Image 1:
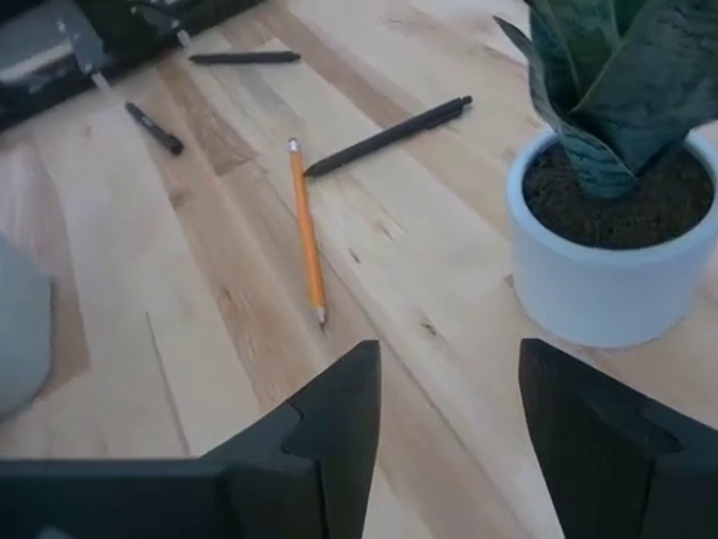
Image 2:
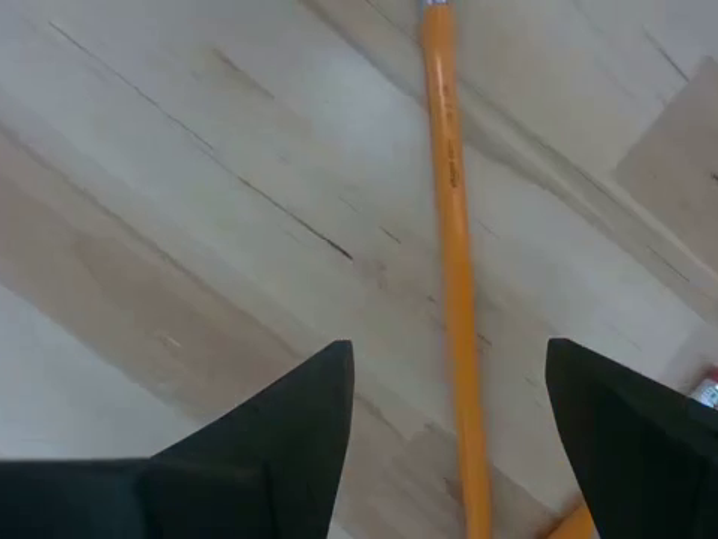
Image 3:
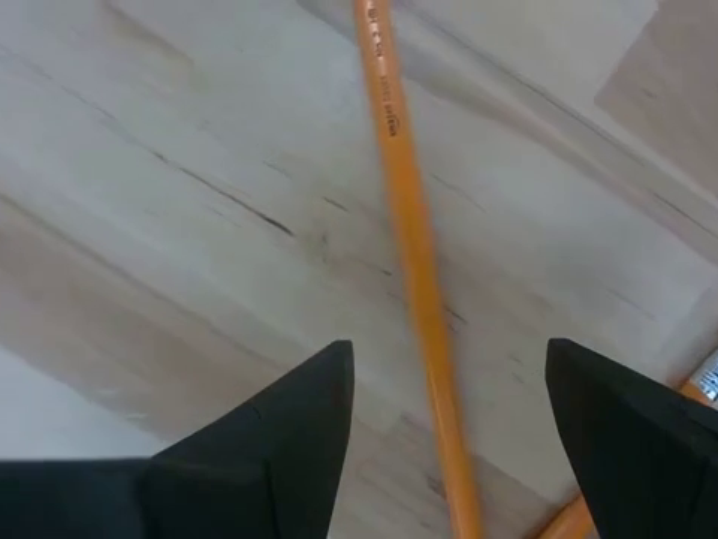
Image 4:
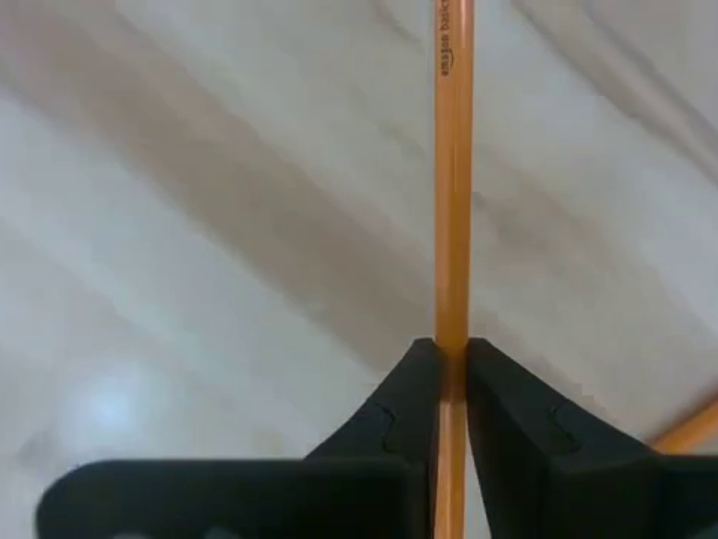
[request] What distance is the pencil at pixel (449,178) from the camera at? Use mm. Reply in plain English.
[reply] Estimated at 96 millimeters.
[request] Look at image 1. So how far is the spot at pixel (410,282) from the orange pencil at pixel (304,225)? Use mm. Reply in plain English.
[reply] 95 millimeters or so.
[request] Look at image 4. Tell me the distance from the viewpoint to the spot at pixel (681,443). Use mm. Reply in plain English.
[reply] About 162 millimeters from the camera.
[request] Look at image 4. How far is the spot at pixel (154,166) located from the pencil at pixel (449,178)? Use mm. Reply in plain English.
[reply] Looks like 109 millimeters.
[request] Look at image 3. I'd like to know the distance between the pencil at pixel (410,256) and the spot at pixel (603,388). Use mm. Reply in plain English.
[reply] That's roughly 56 millimeters.
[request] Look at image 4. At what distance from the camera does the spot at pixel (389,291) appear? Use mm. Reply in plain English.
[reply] The depth is 165 millimeters.
